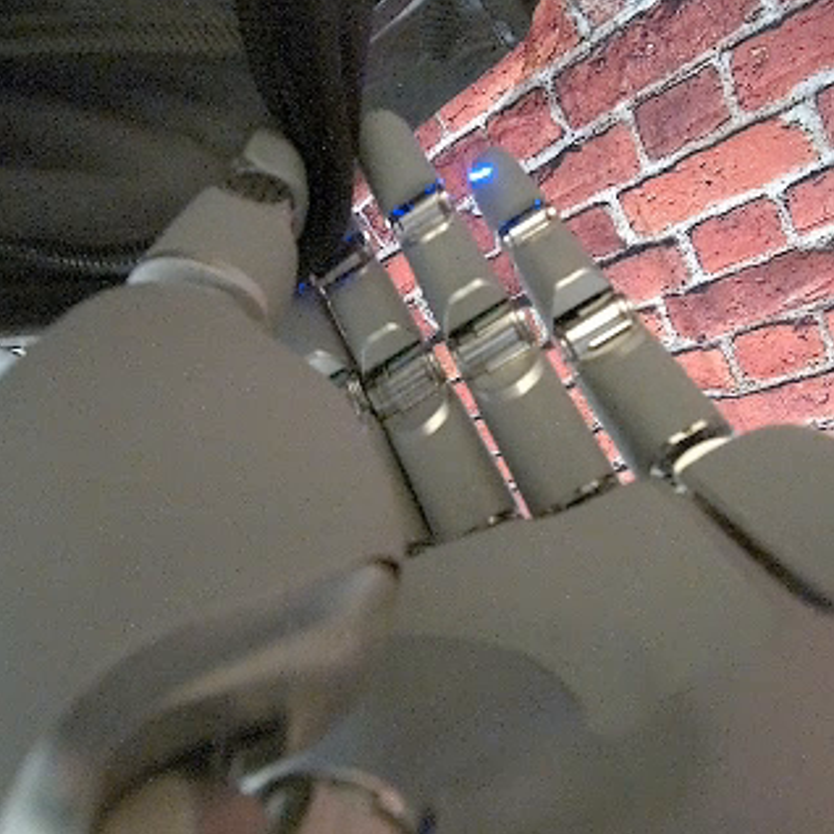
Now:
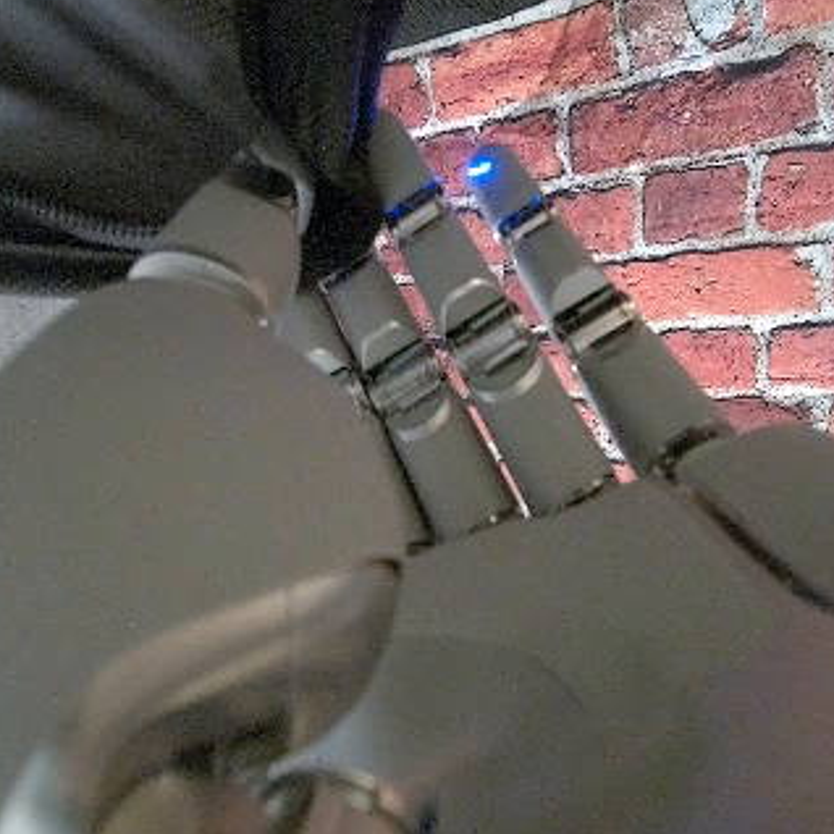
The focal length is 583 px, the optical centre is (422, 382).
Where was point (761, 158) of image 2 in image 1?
[725, 55]
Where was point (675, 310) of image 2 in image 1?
[695, 206]
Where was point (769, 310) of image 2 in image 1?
[777, 175]
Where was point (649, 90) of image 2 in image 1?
[612, 40]
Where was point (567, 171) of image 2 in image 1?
[567, 130]
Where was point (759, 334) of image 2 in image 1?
[774, 197]
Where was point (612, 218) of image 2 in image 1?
[616, 153]
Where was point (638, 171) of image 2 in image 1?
[625, 107]
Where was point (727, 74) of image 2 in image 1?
[673, 1]
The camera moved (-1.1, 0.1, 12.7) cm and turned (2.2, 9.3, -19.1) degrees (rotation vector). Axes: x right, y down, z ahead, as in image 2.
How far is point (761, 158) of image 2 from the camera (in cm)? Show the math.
In image 1: (725, 55)
Lens distortion: small, but non-square pixels can throw off triangulation
Depth by eye ≈ 48.3 cm
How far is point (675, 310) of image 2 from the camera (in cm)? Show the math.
In image 1: (695, 206)
Lens distortion: small, but non-square pixels can throw off triangulation
Depth by eye ≈ 55.4 cm
